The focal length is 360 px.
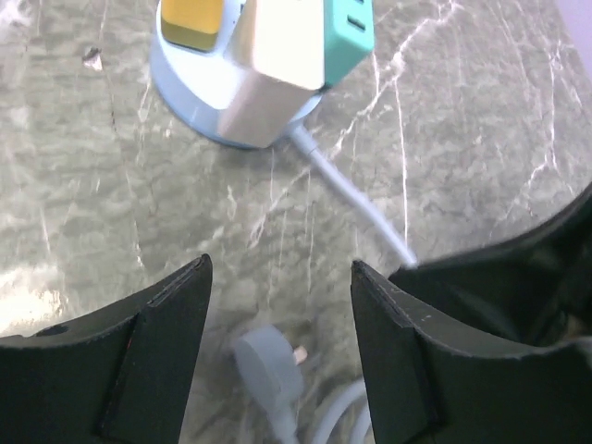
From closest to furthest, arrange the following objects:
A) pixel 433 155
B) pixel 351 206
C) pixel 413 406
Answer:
pixel 413 406, pixel 351 206, pixel 433 155

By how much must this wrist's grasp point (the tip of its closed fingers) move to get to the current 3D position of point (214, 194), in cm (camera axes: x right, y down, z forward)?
(-3.8, -3.4, 5.0)

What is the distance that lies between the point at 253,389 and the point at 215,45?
0.17 m

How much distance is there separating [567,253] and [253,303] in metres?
0.14

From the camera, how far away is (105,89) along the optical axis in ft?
0.62

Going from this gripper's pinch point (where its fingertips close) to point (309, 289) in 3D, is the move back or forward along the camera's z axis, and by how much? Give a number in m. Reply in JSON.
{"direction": "forward", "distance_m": 0.061}

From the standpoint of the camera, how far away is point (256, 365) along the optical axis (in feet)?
0.56

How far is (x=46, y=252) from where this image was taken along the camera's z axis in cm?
15.7

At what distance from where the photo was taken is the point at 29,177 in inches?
6.36

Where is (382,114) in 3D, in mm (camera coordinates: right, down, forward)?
(68, -85, 278)

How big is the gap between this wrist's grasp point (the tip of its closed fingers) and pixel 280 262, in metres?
0.06

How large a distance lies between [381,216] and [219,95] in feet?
0.44

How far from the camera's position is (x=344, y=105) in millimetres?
263

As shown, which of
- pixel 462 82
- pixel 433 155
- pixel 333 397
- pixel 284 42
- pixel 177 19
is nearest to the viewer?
pixel 284 42

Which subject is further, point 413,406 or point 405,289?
point 405,289

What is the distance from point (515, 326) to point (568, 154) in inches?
13.19

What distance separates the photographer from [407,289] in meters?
0.21

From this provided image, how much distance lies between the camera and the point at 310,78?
0.474 ft

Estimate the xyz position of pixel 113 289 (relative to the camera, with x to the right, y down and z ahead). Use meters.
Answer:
(-0.083, 0.030, 0.165)

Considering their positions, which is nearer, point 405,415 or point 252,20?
point 405,415

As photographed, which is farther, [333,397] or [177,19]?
[333,397]

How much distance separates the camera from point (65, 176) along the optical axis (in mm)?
168

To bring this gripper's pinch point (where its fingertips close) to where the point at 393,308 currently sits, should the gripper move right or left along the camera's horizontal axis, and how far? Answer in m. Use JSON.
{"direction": "right", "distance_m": 0.032}

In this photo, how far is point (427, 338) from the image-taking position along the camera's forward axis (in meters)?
0.07

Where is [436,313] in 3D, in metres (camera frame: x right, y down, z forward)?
(0.036, 0.023, 0.092)

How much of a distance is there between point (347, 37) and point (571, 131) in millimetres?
397

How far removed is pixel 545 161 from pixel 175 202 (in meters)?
0.38
